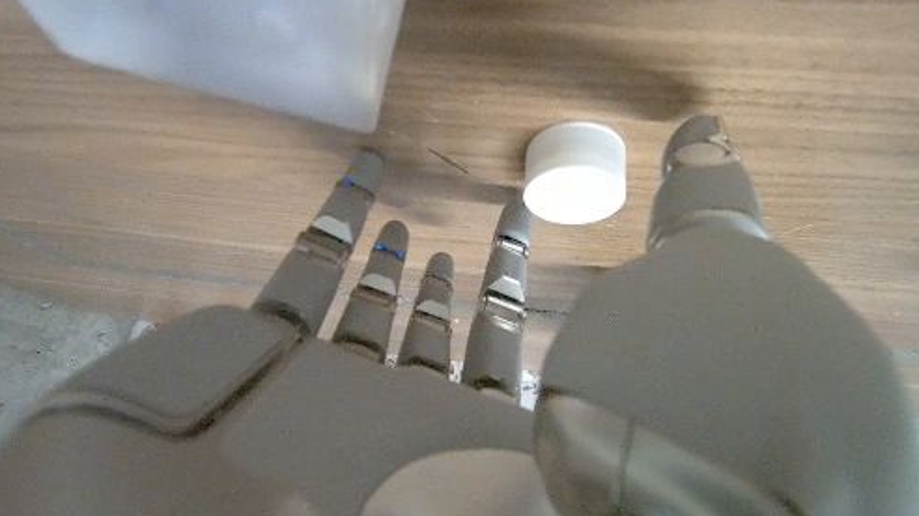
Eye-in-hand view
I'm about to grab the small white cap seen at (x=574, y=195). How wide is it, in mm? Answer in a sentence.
The real width of the small white cap seen at (x=574, y=195) is roughly 34 millimeters.
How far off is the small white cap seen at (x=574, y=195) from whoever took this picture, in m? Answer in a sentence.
The camera is separated from the small white cap seen at (x=574, y=195) by 0.149 meters.
